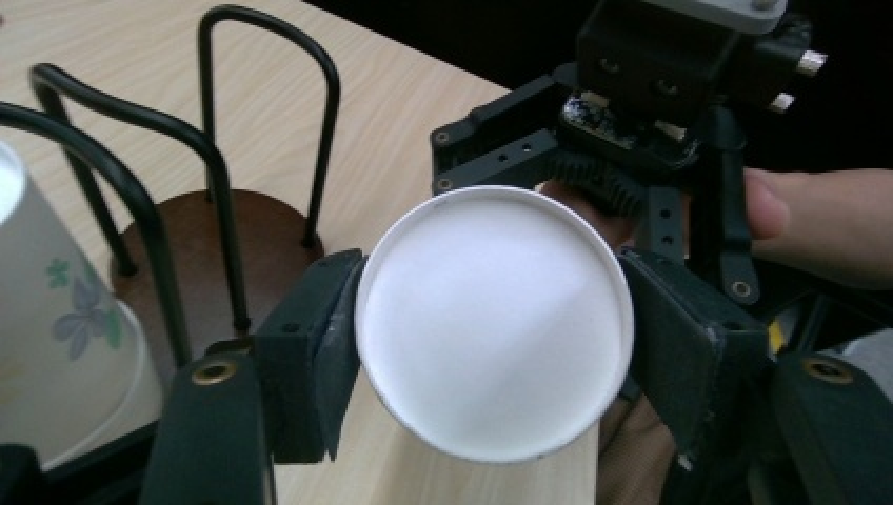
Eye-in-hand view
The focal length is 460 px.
- Is the cup located at column 493, row 314 small enough across to fit a 1 inch opening?
- no
- Depth estimate for the cup located at column 493, row 314, please.
- about 3 inches
